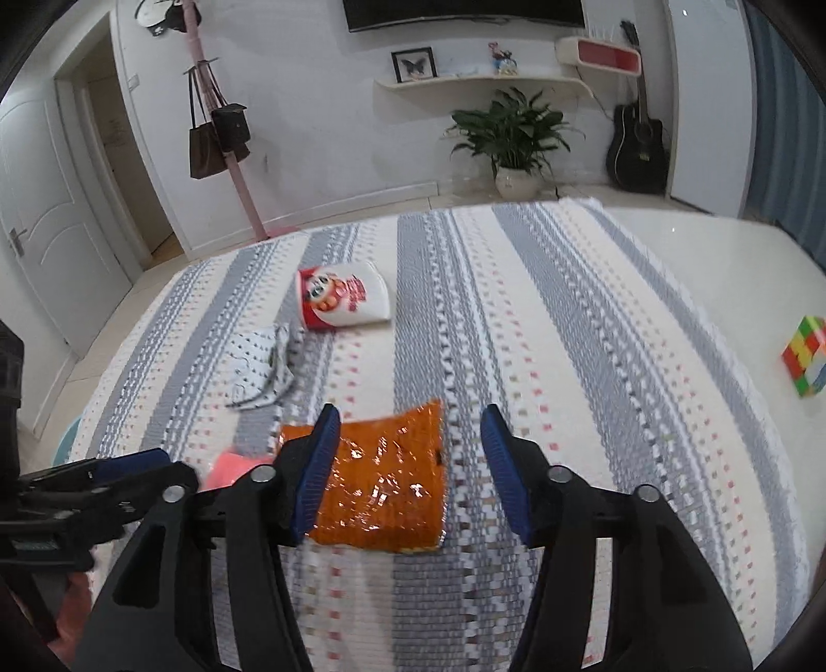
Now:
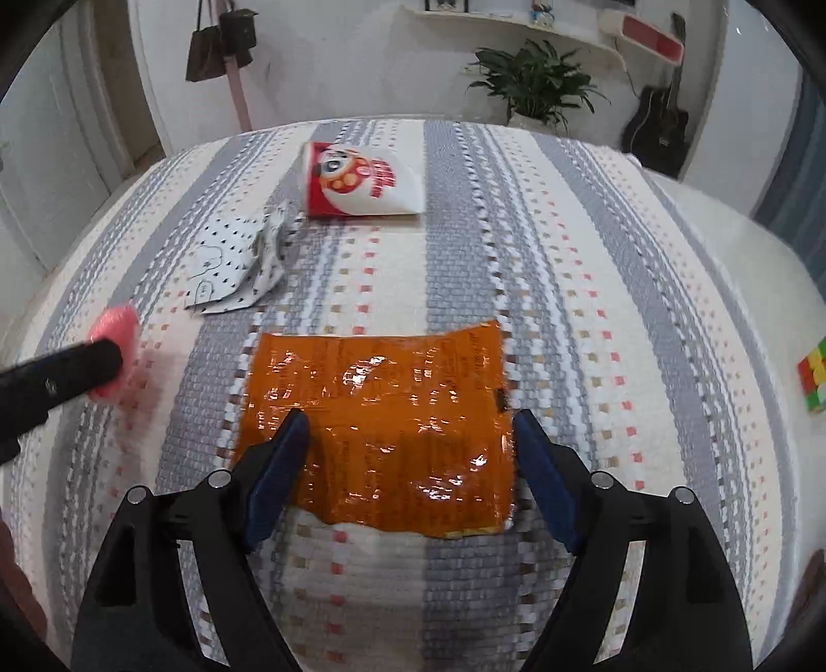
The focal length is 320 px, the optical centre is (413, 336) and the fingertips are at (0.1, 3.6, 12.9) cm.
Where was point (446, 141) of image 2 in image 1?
[415, 238]
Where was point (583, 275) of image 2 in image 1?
[520, 345]
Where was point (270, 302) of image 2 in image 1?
[286, 399]
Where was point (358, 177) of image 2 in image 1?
[337, 298]
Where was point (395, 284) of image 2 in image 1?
[372, 378]
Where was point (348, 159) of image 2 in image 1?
[328, 283]
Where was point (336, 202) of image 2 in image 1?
[325, 319]
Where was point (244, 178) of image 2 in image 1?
[257, 291]
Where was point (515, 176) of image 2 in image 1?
[469, 262]
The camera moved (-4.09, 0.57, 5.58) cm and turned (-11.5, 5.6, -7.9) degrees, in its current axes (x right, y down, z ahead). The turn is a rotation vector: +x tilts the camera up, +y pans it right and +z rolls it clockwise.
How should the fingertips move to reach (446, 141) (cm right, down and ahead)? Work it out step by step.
Same point in image 1: (415, 238)
Lens distortion: too large to triangulate
Depth ≈ 25.3 cm
Right of the camera ≈ 3.0 cm
Down from the camera ≈ -17.8 cm
Offset = (right, down, depth) - fingertips = (3.0, -17.8, 25.3) - (0.1, 3.6, 12.9) = (2.9, -21.4, 12.4) cm
Between the fingers? no
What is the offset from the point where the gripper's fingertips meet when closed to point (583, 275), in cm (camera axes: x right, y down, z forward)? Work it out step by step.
Same point in image 1: (520, 345)
Lens distortion: too large to triangulate
Depth ≈ 16.1 cm
Right of the camera ≈ 9.6 cm
Down from the camera ≈ -3.4 cm
Offset = (right, down, depth) - fingertips = (9.6, -3.4, 16.1) - (0.1, 3.6, 12.9) = (9.5, -7.0, 3.2) cm
Between the fingers? no
